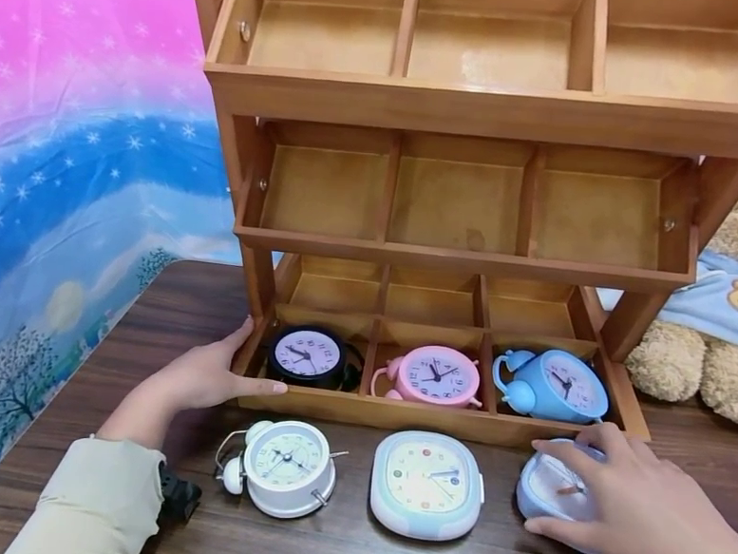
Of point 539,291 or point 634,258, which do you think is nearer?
point 634,258

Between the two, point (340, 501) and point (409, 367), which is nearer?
point (340, 501)

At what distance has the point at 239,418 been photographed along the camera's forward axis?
489mm

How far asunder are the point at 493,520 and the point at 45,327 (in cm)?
55.1

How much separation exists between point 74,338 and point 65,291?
0.247 ft

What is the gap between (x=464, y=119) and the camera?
0.346m

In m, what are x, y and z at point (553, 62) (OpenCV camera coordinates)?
(0.144, -0.185, 0.387)

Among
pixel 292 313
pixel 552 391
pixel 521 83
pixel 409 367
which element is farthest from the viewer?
pixel 292 313

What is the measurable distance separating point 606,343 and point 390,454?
0.967ft

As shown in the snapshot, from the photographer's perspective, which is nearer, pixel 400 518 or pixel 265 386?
pixel 400 518

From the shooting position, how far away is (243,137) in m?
0.413

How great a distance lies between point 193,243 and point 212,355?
0.335 m

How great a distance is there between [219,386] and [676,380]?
19.10 inches

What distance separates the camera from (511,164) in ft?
1.575

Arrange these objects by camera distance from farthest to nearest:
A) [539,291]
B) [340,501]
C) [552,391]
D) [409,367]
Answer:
[539,291] → [409,367] → [552,391] → [340,501]

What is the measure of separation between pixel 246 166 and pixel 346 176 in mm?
104

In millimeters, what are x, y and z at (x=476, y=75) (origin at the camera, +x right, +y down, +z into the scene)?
(82, -172, 379)

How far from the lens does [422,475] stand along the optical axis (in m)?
0.423

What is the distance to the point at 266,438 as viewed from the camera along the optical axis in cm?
42.3

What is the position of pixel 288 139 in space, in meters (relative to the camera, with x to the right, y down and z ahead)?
(-0.081, -0.152, 0.480)

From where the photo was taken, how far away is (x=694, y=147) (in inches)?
13.88

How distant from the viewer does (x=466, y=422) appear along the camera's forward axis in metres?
0.471

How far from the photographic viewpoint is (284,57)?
0.384m
